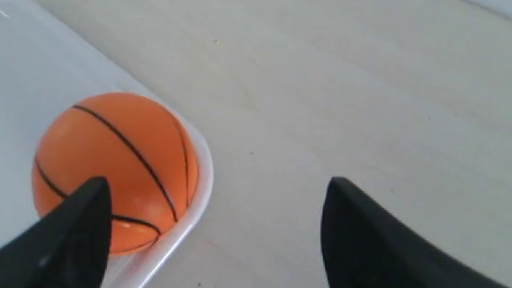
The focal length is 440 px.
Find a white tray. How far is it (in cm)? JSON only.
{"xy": [10, 67], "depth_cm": 25.1}
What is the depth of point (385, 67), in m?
0.214
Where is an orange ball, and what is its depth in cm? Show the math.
Position in the image: (118, 136)
Endpoints: (47, 131), (187, 206)
Size in the image = √((187 - 47)² + (206 - 131)²) = 159 px
Real size ≈ 5.7 cm
Depth = focal length × real size / size in the image = 440 × 5.7 / 159 = 15.8 cm
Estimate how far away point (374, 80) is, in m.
0.211
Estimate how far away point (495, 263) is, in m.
0.163
